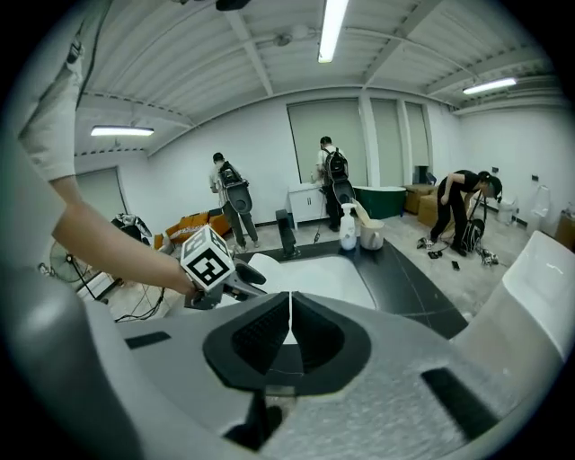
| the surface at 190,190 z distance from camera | 312.5cm |
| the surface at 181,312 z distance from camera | 33.2cm |
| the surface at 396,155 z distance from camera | 253.2cm |
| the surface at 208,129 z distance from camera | 256.4cm |
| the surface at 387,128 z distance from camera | 232.5cm |
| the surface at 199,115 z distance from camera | 226.1cm |
